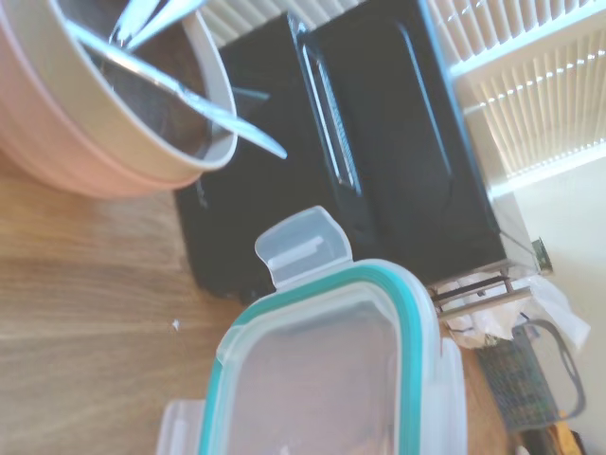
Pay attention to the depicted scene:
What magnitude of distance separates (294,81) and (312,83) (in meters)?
0.019

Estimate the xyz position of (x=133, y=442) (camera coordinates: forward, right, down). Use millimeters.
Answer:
(397, -123, 146)

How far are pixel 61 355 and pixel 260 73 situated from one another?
0.302 metres

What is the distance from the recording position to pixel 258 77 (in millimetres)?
532

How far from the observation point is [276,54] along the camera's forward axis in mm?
527

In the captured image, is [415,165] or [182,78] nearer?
[182,78]

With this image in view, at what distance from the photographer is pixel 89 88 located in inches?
11.71

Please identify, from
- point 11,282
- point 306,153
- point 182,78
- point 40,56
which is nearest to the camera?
point 40,56

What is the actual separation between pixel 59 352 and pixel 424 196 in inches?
13.17

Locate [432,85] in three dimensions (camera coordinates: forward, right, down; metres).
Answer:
(0.533, 0.113, -0.135)

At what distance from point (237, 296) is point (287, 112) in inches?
7.06

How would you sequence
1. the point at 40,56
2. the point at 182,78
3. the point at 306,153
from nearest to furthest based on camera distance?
the point at 40,56, the point at 182,78, the point at 306,153

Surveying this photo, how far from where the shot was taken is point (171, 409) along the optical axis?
42.8 centimetres

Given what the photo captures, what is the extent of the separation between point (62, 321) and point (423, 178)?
330 mm

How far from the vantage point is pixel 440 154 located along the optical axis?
528mm

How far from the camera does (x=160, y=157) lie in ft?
1.085

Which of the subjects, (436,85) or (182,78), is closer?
(182,78)

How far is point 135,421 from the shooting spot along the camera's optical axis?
0.404 meters

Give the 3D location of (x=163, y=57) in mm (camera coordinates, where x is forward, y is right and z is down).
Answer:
(429, -111, -130)

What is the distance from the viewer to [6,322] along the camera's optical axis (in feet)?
1.126

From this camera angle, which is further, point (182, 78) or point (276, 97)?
point (276, 97)

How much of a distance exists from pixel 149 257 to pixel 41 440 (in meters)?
0.180

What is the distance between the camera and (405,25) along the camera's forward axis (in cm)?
54.6
